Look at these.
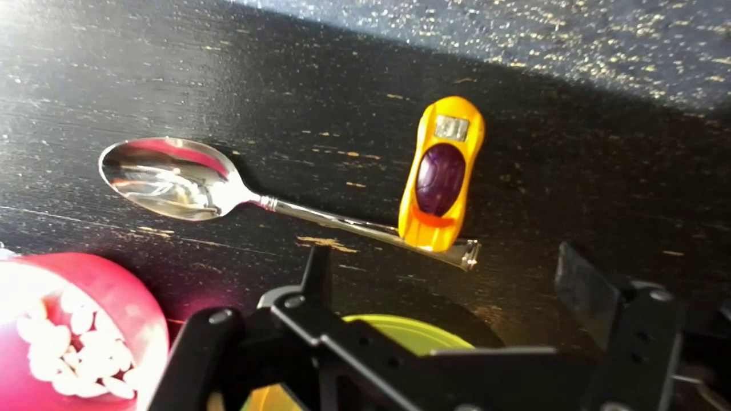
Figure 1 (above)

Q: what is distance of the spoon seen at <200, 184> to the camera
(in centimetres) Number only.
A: 21.1
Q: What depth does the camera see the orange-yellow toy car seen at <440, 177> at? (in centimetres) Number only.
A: 19.6
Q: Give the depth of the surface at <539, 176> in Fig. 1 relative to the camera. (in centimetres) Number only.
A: 21.1
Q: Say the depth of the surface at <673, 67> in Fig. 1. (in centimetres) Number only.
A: 19.3
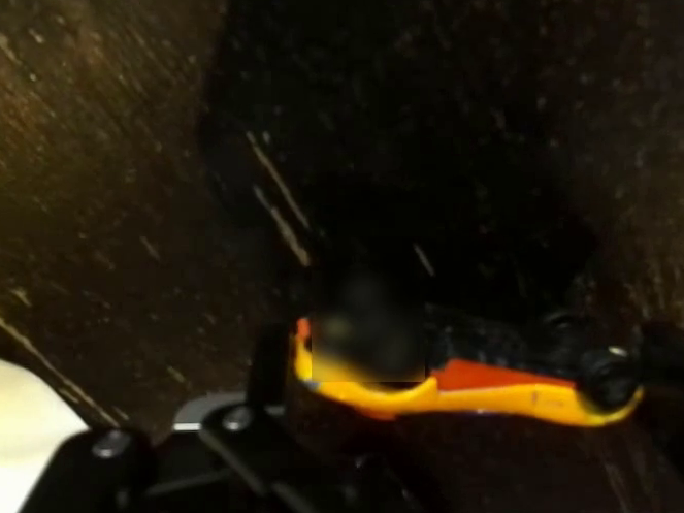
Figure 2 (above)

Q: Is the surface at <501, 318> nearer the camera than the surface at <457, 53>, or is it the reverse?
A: surface at <457, 53>
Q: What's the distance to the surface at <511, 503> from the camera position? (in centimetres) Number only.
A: 22.6
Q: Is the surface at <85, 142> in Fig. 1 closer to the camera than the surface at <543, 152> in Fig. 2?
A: nope
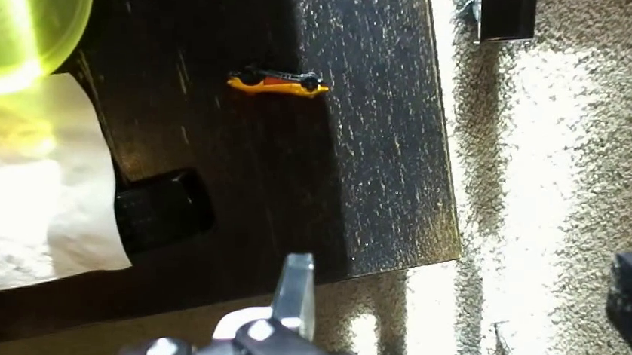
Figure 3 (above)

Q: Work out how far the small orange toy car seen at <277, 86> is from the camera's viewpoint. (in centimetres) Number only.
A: 41.5
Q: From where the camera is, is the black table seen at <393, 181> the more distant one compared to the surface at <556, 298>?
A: nope
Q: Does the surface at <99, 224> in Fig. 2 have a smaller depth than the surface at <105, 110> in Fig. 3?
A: yep
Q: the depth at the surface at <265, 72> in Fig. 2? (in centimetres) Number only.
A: 13.7
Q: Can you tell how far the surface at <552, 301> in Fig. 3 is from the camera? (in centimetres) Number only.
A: 92.8
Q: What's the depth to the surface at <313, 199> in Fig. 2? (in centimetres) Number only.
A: 15.5
